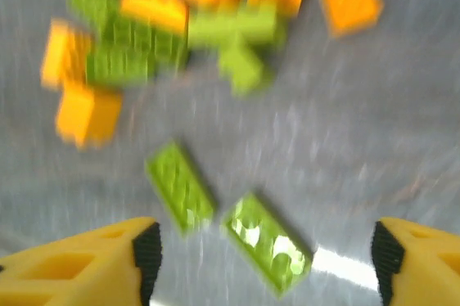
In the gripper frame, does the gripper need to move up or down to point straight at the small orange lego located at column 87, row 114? Down.
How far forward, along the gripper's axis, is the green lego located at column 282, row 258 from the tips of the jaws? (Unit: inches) 3.3 in.
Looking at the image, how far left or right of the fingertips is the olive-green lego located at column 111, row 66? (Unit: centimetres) Left: 12.9 cm.
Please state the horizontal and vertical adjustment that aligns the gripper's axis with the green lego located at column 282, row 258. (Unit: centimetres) Right: 1.2 cm; down: 11.6 cm.
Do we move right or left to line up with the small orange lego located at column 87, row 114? Left.
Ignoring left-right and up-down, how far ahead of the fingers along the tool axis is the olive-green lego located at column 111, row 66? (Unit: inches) 7.4 in.
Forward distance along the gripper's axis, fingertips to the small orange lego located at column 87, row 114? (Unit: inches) 6.1 in.
